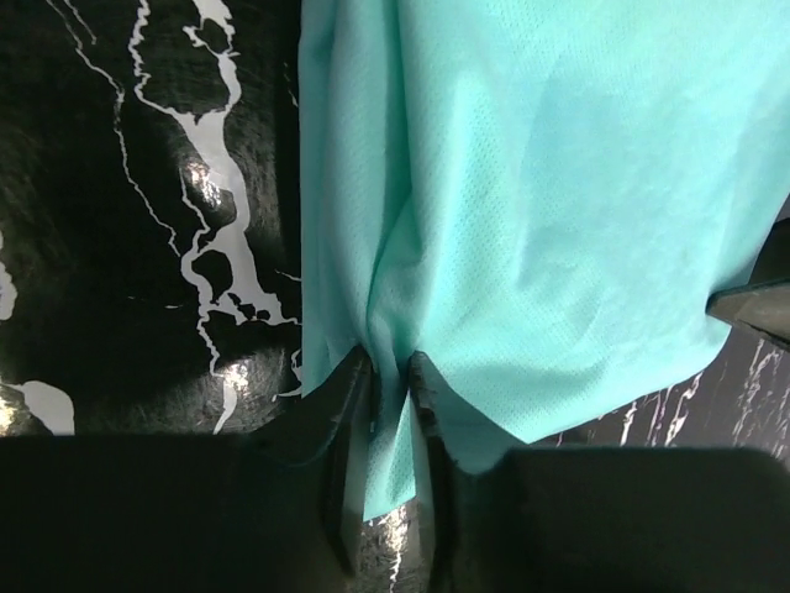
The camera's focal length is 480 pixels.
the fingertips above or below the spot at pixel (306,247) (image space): below
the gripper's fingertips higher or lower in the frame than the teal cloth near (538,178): lower
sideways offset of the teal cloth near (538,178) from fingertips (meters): right by 0.050
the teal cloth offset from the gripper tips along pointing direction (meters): 0.057
